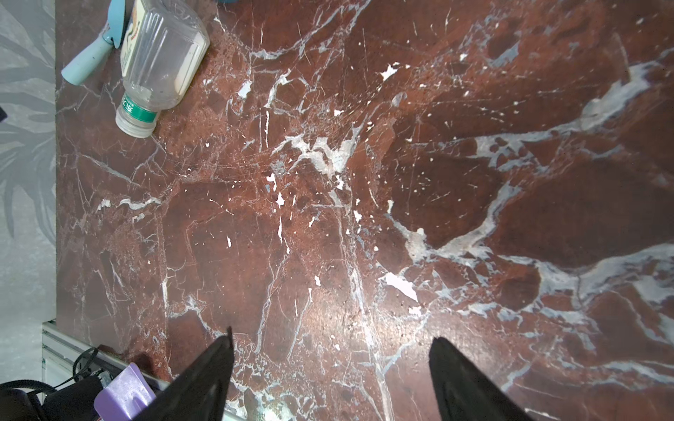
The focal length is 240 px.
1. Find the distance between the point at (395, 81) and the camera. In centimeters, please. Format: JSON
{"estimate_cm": 18.6}
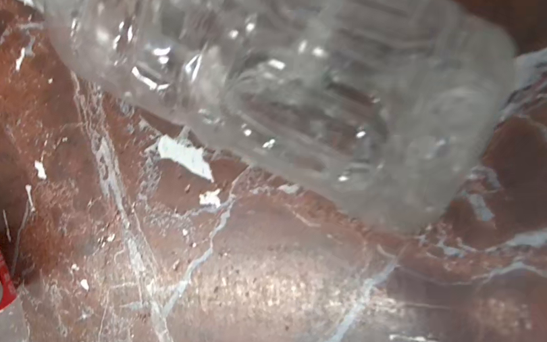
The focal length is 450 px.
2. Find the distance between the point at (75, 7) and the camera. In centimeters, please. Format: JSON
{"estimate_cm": 12.5}
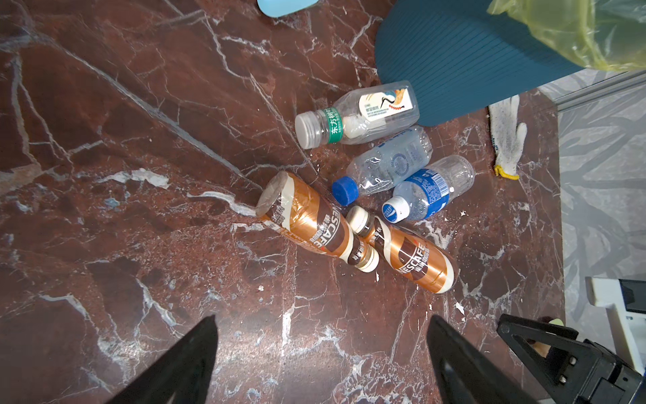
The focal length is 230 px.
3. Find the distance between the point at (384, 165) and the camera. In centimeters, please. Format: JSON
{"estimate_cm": 28.5}
